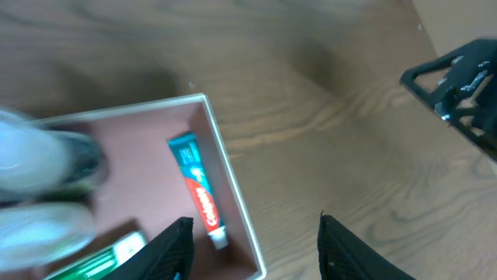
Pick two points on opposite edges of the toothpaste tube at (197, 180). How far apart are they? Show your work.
Physical size: about 14.5 cm
Edges: (180, 136), (224, 247)
Size in the image = sqrt((224 - 180)^2 + (247 - 136)^2) = 119 px
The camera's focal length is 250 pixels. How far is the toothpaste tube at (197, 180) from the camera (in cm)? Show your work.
Depth = focal length * physical size / size in the image = 250 * 14.5 / 119 = 30.5 cm
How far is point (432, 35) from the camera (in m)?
0.677
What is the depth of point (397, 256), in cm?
43.2
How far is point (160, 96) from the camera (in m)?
0.334
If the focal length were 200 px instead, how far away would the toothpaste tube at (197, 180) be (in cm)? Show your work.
Depth = focal length * physical size / size in the image = 200 * 14.5 / 119 = 24.4 cm
